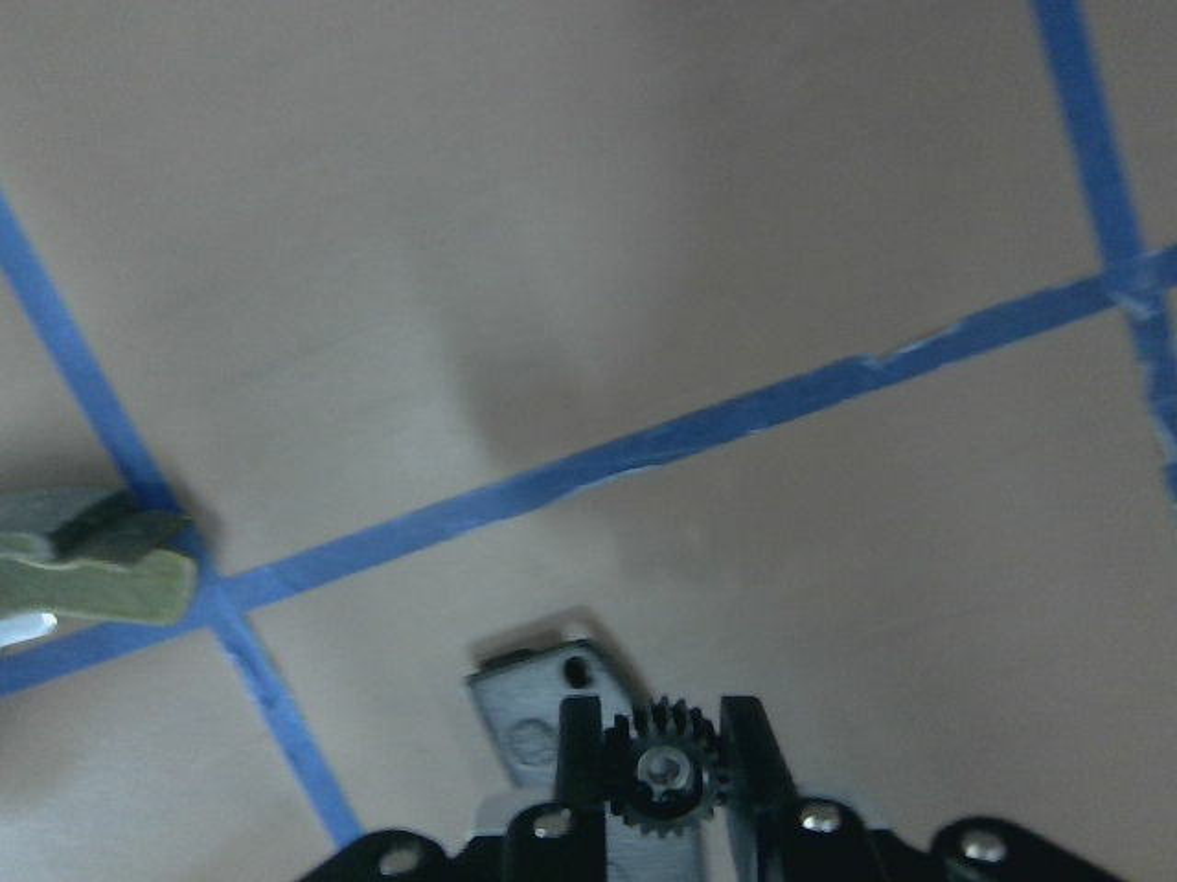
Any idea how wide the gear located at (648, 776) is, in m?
Somewhere near 0.019m.

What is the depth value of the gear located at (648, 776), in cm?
Around 12.7cm.

